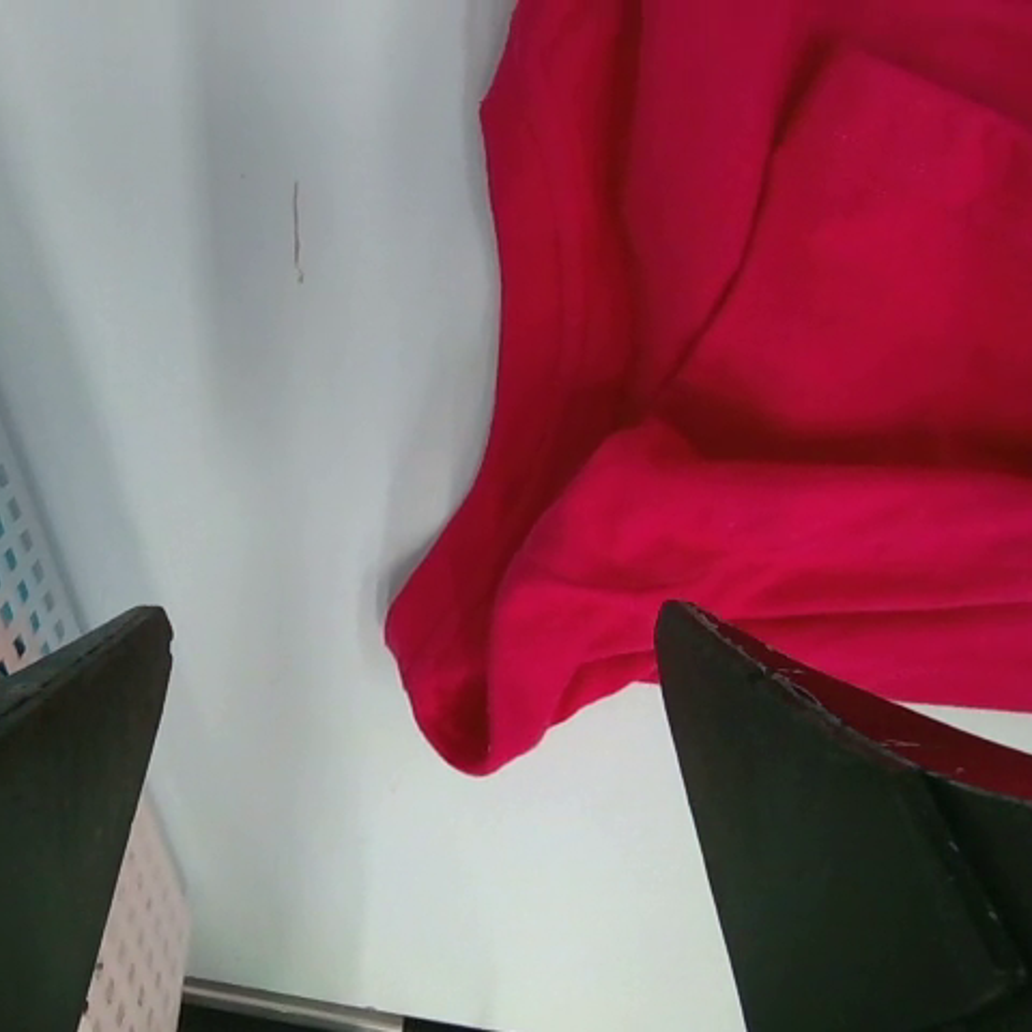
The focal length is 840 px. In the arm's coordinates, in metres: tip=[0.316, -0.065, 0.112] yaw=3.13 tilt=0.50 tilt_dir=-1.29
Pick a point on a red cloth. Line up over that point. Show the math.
Red cloth: pixel (796, 407)
Going straight down, the gripper lands at: (469, 446)
Error right in the picture: about 0.083 m
Error up in the picture: about 0.020 m
Picture right, in the arm's axes = (cos(yaw), sin(yaw)) = (cos(3.13), sin(3.13)) = (-1.000, 0.012)
Picture up, in the arm's axes = (-sin(yaw), cos(yaw)) = (-0.012, -1.000)
Move = error right * picture right + error up * picture up = 0.083 * (-1.000, 0.012) + 0.020 * (-0.012, -1.000) = (-0.083, -0.019) m
Goal = tip + move = (0.316, -0.065) + (-0.083, -0.019) = (0.233, -0.084) m
Length of the move = sqrt((-0.083)^2 + (-0.019)^2) = 0.085 m
Lined up already (within 0.02 m)? 0.085 >= 0.02, so no
